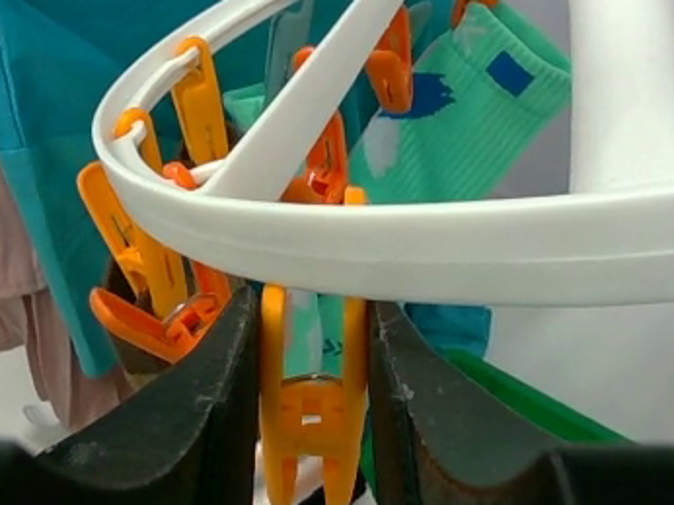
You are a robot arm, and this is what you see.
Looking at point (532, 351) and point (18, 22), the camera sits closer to point (18, 22).
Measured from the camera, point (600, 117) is 0.14 metres away.
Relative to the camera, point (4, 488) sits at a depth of 0.04 metres.
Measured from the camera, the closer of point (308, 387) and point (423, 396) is point (423, 396).
